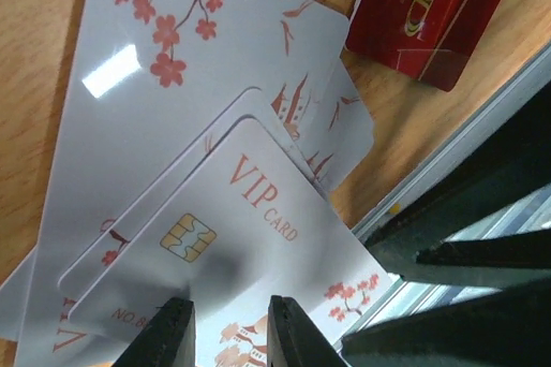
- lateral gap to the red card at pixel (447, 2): right 0.053 m
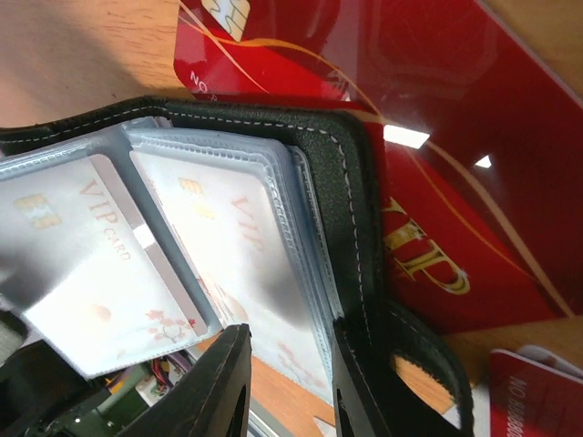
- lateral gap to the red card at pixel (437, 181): right 0.022 m
